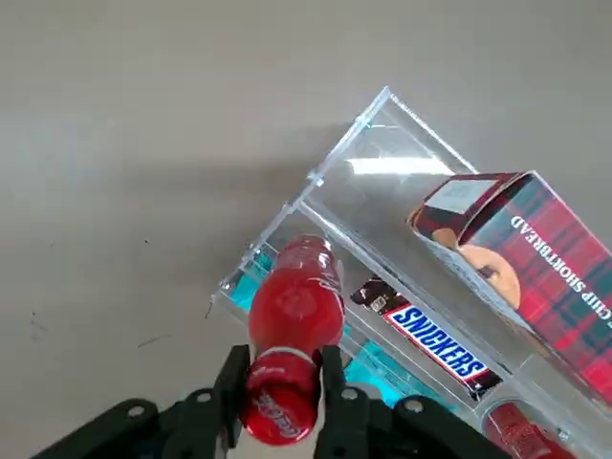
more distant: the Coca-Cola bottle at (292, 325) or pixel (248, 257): pixel (248, 257)
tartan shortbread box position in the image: (520, 258)
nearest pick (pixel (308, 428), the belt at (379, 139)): not visible
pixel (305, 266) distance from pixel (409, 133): 3.7 inches
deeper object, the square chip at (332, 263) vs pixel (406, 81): not visible
